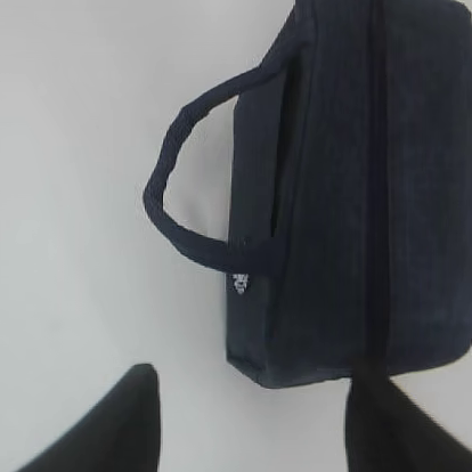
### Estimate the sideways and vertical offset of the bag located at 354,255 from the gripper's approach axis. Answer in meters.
right: 0.051; down: 0.025

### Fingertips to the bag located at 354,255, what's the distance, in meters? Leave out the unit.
0.173

